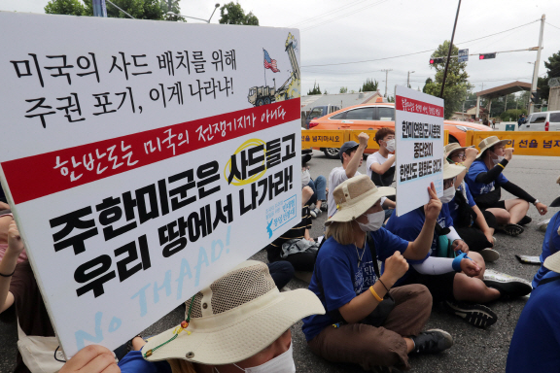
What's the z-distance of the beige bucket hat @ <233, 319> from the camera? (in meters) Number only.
0.84
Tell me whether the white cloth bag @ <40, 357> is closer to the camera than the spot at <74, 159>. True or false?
false
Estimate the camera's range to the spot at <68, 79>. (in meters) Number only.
0.61
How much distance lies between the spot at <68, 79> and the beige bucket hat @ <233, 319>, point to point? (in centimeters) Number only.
51
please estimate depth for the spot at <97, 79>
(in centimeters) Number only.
64
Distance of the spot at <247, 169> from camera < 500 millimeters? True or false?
false
